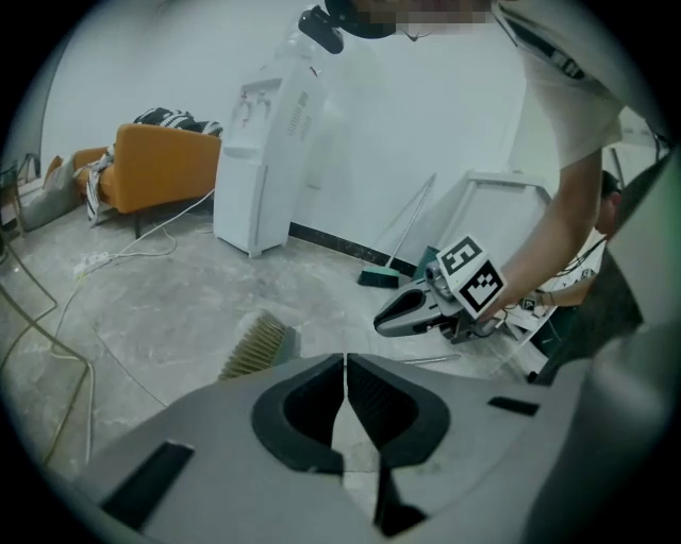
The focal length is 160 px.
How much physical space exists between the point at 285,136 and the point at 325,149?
345 mm

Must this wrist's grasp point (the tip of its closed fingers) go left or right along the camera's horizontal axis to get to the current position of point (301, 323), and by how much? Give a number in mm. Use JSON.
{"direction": "left", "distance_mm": 134}

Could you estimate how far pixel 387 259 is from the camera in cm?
107.0

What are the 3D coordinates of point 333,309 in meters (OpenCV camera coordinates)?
(-0.032, 0.143, 0.574)

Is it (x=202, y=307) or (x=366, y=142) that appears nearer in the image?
(x=202, y=307)

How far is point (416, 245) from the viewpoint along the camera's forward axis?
1.010m

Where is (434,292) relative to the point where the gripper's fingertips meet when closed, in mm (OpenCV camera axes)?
(125, -22, 102)

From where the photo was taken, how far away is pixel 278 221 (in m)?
0.752

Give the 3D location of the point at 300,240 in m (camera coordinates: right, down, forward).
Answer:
(-0.278, -0.201, 1.035)

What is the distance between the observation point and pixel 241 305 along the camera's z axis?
446mm

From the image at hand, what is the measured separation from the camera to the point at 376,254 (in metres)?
1.061

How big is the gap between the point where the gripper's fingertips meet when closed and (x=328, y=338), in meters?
0.381

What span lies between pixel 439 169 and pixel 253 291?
116.1 cm

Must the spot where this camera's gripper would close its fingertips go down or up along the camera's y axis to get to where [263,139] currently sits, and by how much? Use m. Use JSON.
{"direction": "up", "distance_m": 0.535}

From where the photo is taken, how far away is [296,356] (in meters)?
0.372

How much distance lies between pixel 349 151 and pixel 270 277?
2.642ft

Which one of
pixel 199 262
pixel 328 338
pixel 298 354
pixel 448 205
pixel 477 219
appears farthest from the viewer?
pixel 448 205

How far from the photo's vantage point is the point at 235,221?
0.619m

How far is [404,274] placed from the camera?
1.071 meters

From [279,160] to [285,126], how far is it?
14.1 centimetres

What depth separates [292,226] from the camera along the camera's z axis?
3.336 feet

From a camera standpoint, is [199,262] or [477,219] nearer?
[199,262]

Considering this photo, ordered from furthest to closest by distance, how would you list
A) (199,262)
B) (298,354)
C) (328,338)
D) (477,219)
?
(477,219) → (199,262) → (328,338) → (298,354)

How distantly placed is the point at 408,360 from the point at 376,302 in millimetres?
291

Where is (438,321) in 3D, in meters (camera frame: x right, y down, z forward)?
(0.134, 0.071, 0.198)

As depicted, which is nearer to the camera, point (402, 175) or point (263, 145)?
point (263, 145)

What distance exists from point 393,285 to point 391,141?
825 millimetres
